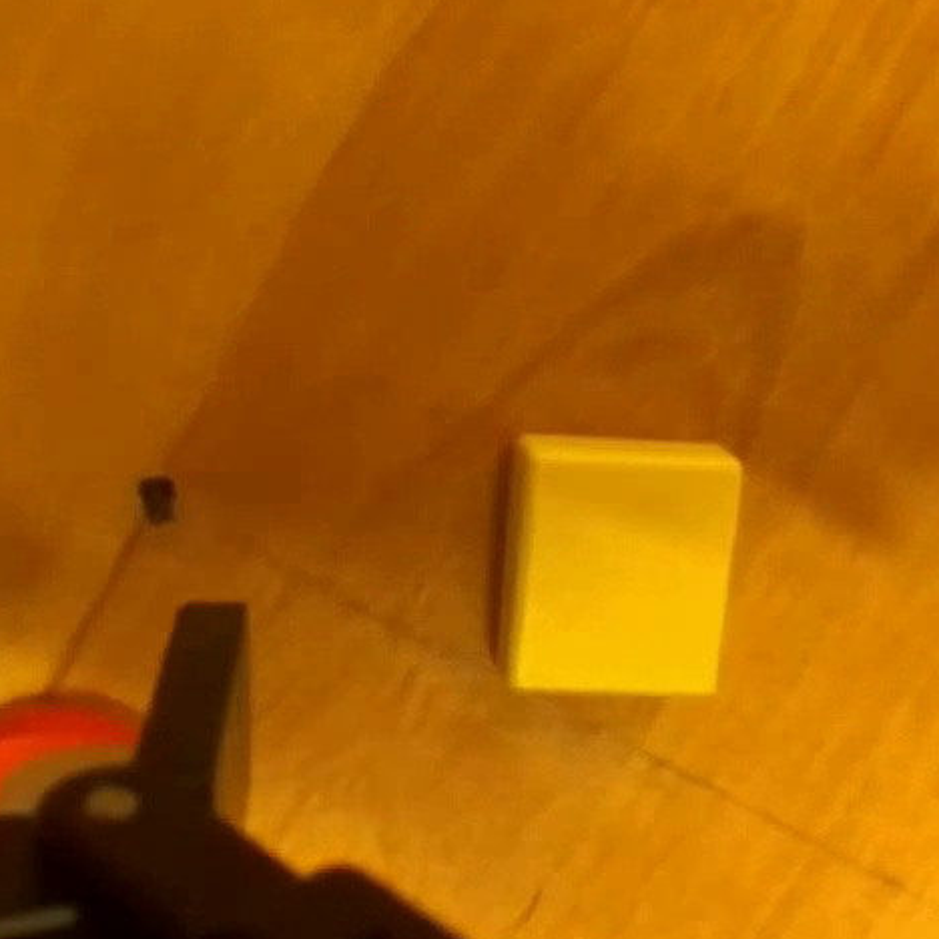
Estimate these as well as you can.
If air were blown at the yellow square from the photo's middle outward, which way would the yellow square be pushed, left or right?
right

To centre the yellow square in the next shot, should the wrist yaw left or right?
right

